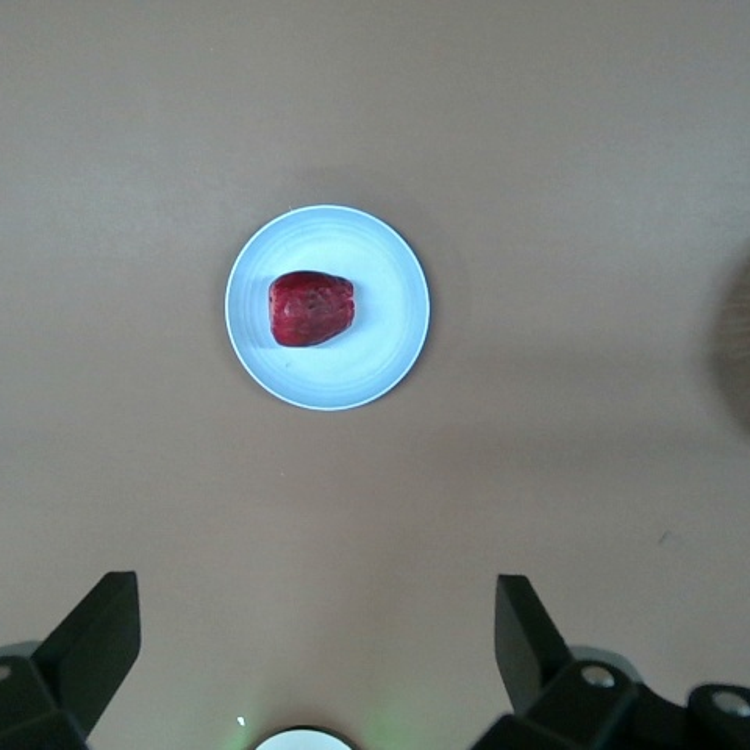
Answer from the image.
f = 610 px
Operator: Looking at the blue plate at pixel (341,374), how wide is it? Report lengths in cm.
Robot: 20.1
Operator: Hey, how wide's the dark red apple at pixel (310,300)? Report lengths in cm.
Robot: 7.7
Operator: How far is the dark red apple at pixel (310,300) from the blue plate at pixel (341,374)? Report lengths in cm.
Robot: 10.0
Operator: Estimate how far from the lens the blue plate at pixel (341,374) is. Report lengths in cm.
Robot: 61.8
